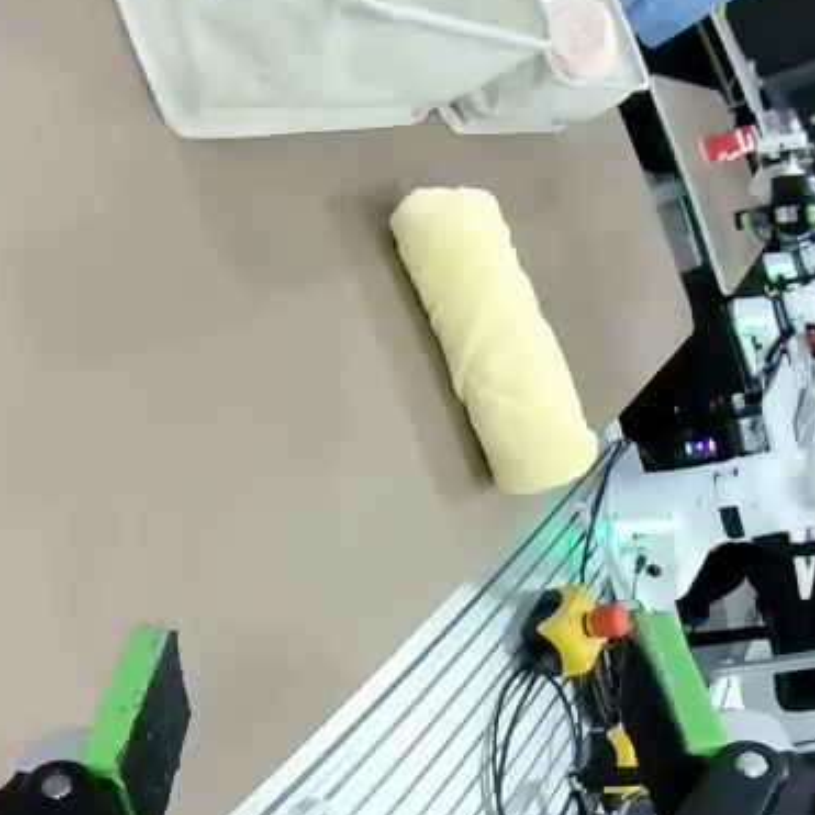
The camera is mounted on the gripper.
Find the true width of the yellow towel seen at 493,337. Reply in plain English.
The yellow towel seen at 493,337 is roughly 7.4 cm across.

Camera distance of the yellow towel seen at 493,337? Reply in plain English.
In this image, the depth of the yellow towel seen at 493,337 is roughly 52.4 cm.

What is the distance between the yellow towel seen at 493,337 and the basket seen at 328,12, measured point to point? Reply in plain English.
The Euclidean distance from the yellow towel seen at 493,337 to the basket seen at 328,12 measures 24.7 cm.

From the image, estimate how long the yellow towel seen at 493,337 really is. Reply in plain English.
The maximum extent of the yellow towel seen at 493,337 is roughly 21.8 cm.

